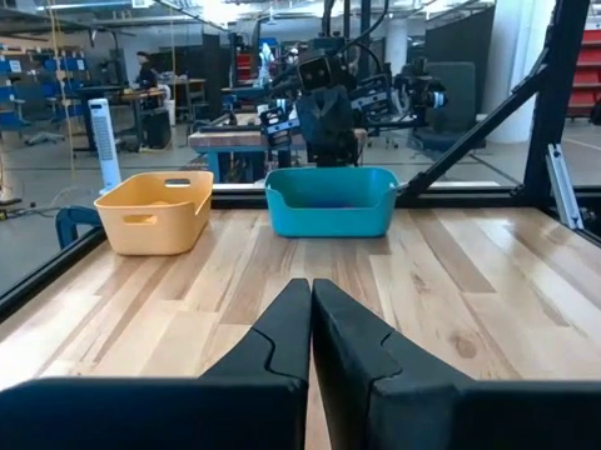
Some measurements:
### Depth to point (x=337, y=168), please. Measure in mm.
It's 716 mm away.

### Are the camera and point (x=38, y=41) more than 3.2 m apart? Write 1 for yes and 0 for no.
1

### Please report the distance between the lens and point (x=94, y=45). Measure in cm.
446.8 cm or so.

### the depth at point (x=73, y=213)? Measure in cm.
That's 64.2 cm.

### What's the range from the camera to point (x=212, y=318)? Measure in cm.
Roughly 42.6 cm from the viewpoint.

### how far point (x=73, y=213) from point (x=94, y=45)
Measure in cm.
Best guess: 475.9 cm.

